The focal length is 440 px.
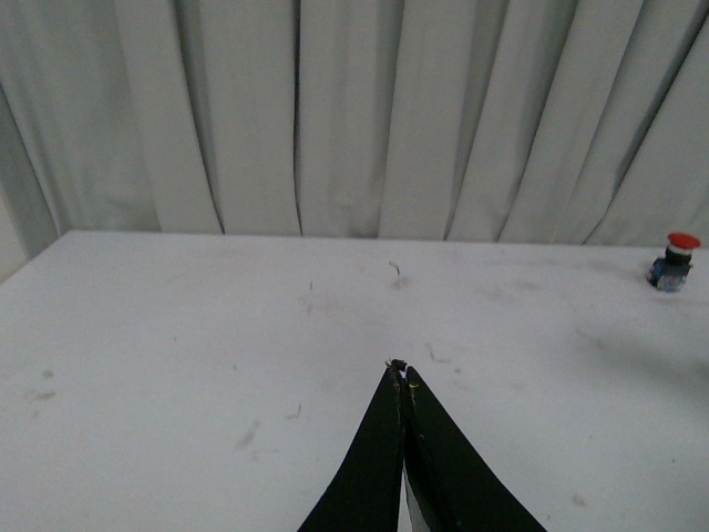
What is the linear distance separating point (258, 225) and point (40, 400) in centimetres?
36.5

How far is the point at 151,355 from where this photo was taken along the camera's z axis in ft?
1.518

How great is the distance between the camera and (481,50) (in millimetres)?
533

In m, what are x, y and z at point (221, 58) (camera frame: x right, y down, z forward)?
(-0.161, -0.258, 0.528)

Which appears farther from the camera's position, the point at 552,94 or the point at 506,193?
the point at 506,193

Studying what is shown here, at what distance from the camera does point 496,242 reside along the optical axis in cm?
70.4

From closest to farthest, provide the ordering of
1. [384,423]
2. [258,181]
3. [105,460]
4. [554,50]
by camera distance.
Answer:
1. [384,423]
2. [105,460]
3. [554,50]
4. [258,181]

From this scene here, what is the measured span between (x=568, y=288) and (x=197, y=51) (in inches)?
22.41

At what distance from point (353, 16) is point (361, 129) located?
0.133 m

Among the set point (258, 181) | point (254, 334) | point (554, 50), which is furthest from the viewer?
point (258, 181)

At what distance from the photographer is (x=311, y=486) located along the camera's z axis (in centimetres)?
34.3

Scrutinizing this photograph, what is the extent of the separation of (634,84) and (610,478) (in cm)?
46.6

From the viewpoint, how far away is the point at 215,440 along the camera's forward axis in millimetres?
376

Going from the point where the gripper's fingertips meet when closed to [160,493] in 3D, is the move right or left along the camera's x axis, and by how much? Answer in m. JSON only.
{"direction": "left", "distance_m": 0.157}

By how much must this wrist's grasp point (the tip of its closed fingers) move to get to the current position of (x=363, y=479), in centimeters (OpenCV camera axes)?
(-0.7, 1.0, -3.6)

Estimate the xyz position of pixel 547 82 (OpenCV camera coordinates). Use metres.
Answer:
(0.247, -0.243, 0.560)

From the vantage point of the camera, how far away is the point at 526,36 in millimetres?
521

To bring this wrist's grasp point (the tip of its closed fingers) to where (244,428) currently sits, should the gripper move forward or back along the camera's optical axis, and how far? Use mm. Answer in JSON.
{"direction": "forward", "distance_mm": 285}

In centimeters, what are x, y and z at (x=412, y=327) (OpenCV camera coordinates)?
(6.8, 6.4, 51.9)

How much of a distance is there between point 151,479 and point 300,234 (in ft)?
1.377

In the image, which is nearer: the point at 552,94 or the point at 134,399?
the point at 134,399

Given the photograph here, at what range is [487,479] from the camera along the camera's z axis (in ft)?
0.219

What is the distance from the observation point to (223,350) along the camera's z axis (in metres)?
0.472

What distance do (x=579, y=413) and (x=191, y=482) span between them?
35.0 cm

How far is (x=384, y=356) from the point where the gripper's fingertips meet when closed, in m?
0.379

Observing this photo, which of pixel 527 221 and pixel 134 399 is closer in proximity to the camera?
pixel 134 399

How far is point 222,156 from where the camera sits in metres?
0.607
